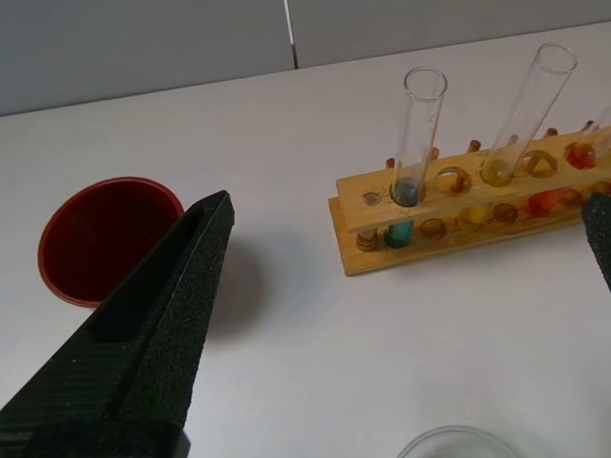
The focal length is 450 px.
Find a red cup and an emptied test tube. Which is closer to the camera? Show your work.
Red cup: at (116, 217), depth ≈ 29.4 cm
Emptied test tube: at (423, 81), depth ≈ 19.8 cm
Compare the depths: 19.8 < 29.4
Answer: emptied test tube
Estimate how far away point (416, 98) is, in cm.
19.6
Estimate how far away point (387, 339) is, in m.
0.328
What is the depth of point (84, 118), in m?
0.412
